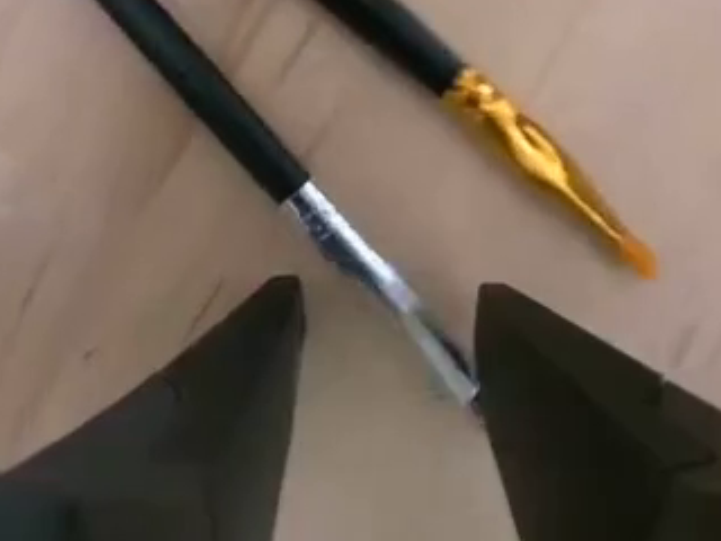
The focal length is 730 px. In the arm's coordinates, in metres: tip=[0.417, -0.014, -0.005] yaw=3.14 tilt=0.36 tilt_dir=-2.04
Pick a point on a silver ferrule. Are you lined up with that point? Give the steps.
Silver ferrule: pixel (359, 258)
Going straight down, the gripper lands at: (395, 357)
Offset right in the image ≈ -0.006 m
Offset up in the image ≈ 0.016 m
Image right, in the arm's axes = (cos(yaw), sin(yaw)) = (cos(3.14), sin(3.14)) = (-1.000, 0.002)
Image up, in the arm's axes = (-sin(yaw), cos(yaw)) = (-0.002, -1.000)
Move = offset right × image right + offset up × image up = -0.006 × (-1.000, 0.002) + 0.016 × (-0.002, -1.000) = (0.006, -0.016) m
Goal = tip + move = (0.417, -0.014) + (0.006, -0.016) = (0.423, -0.030) m
Length of the move = √(0.006² + (-0.016)²) = 0.017 m
Lined up (within 0.02 m)? 0.017 < 0.02, so yes
